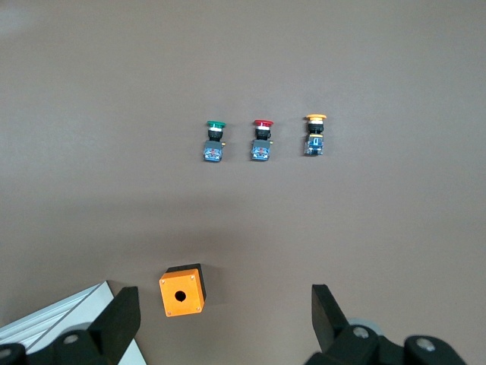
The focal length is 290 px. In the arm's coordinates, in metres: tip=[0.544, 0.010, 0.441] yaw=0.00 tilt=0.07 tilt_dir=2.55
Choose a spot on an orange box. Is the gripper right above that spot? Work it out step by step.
Orange box: pixel (183, 289)
Going straight down, the gripper lands at: (250, 195)
Error right in the picture ≈ -0.130 m
Error up in the picture ≈ -0.176 m
Picture right, in the arm's axes = (cos(yaw), sin(yaw)) = (cos(0.00), sin(0.00)) = (1.000, 0.000)
Picture up, in the arm's axes = (-sin(yaw), cos(yaw)) = (0.000, 1.000)
Move = error right * picture right + error up * picture up = -0.130 * (1.000, 0.000) + (-0.176) * (0.000, 1.000) = (-0.130, -0.176) m
Goal = tip + move = (0.544, 0.010) + (-0.130, -0.176) = (0.414, -0.166) m
Length of the move = sqrt((-0.130)^2 + (-0.176)^2) = 0.219 m
Lined up (within 0.02 m)? 0.219 >= 0.02, so no
